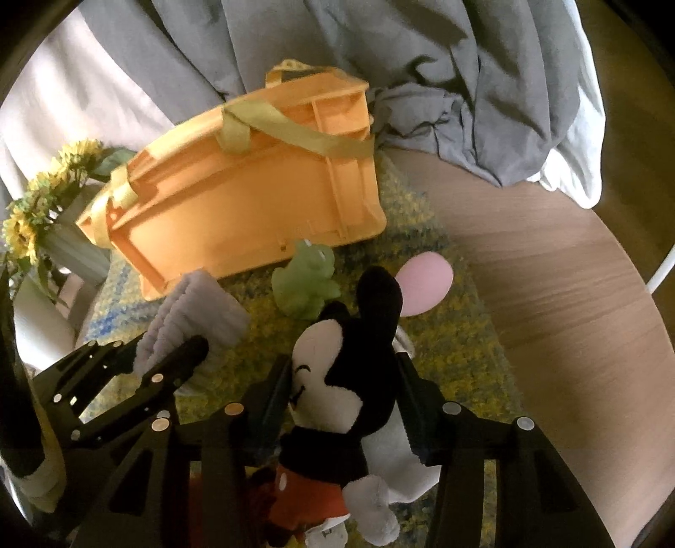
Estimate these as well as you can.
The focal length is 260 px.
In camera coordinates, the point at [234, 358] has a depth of 0.191 m.
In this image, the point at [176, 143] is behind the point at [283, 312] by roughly 0.050 m.
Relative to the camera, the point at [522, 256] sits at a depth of 0.204 m.
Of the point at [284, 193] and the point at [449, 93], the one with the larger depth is the point at [449, 93].
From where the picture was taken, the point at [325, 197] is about 0.204 m away.
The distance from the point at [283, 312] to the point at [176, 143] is 0.279 m.
